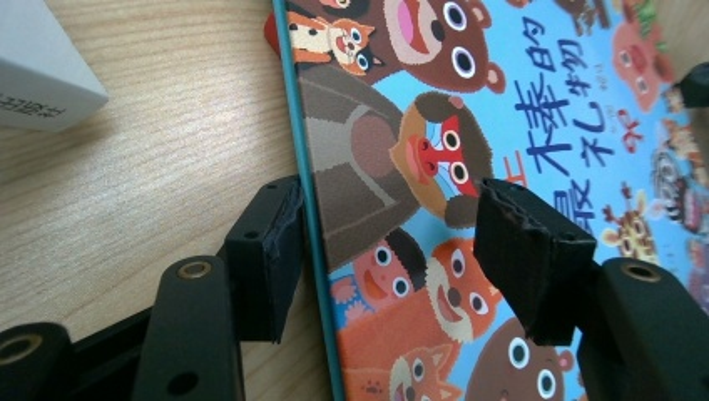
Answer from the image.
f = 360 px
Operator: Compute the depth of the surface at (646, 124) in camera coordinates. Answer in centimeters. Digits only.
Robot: 19.3
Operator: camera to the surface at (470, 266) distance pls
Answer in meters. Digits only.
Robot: 0.111
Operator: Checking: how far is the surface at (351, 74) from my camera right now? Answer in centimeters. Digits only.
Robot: 10.4
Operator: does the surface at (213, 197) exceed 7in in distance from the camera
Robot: nope
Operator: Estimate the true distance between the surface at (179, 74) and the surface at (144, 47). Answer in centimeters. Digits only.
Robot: 1.1
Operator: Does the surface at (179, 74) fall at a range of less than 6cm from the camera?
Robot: nope
